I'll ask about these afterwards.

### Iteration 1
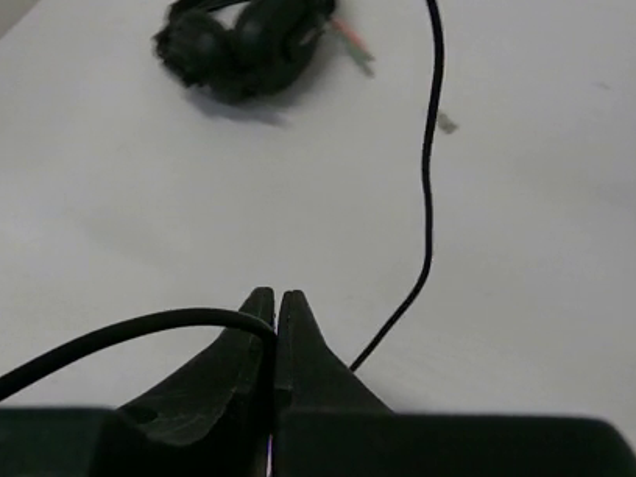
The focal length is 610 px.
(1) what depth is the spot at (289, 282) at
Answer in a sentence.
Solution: Seen from the camera, the spot at (289, 282) lies at a depth of 41.6 centimeters.
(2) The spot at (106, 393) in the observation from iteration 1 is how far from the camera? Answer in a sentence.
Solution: Along the camera's viewing axis, the spot at (106, 393) in the observation from iteration 1 is 40.8 centimeters out.

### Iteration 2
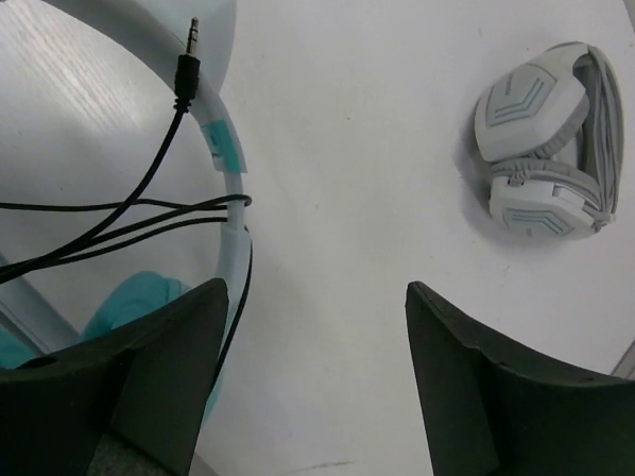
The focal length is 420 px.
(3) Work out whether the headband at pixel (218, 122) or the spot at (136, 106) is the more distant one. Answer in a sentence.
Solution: Looking at the headband at pixel (218, 122) and the spot at (136, 106), the one further back is the spot at (136, 106).
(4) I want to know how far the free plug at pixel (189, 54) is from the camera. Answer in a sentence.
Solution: From the lens, the free plug at pixel (189, 54) is about 15.7 centimeters away.
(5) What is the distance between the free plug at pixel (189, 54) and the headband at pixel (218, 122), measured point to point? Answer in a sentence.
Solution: Going straight from the free plug at pixel (189, 54) to the headband at pixel (218, 122) covers 2.7 centimeters.
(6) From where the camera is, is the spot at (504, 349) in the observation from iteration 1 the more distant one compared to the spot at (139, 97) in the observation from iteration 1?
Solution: no
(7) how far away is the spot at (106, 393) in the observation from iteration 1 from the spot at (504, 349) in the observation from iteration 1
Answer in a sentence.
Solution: The distance from the spot at (504, 349) in the observation from iteration 1 to the spot at (106, 393) in the observation from iteration 1 is 25.7 centimeters.
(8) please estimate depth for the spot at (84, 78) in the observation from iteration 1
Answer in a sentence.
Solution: From the look of it, the spot at (84, 78) in the observation from iteration 1 is 60.5 centimeters from the camera.
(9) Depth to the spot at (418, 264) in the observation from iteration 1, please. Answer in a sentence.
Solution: The camera sees the spot at (418, 264) in the observation from iteration 1 at a depth of 39.8 centimeters.
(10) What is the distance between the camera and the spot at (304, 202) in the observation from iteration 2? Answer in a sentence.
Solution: Looking through the camera, the spot at (304, 202) in the observation from iteration 2 is about 34.8 centimeters away.
